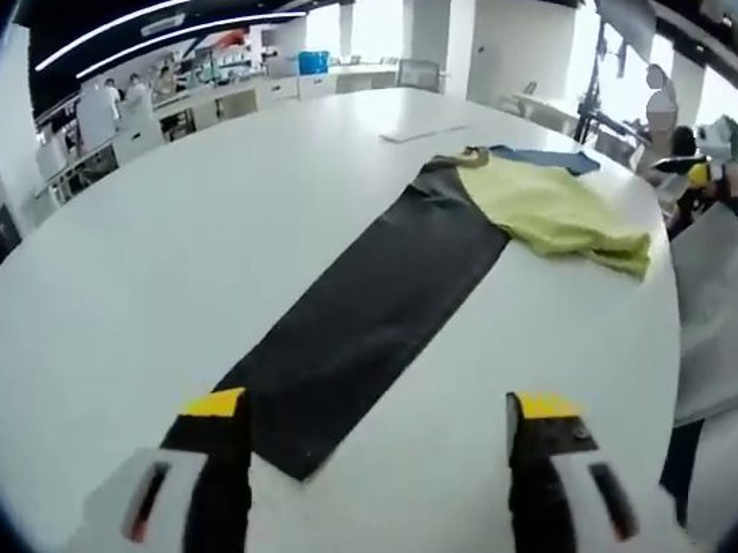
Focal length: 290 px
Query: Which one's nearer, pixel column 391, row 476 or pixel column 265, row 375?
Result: Pixel column 391, row 476.
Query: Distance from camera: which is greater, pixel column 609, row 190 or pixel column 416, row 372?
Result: Pixel column 609, row 190.
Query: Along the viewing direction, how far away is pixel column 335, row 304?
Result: Approximately 227 mm.
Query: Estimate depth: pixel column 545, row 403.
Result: Approximately 87 mm.
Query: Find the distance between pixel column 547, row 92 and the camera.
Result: Approximately 3389 mm.
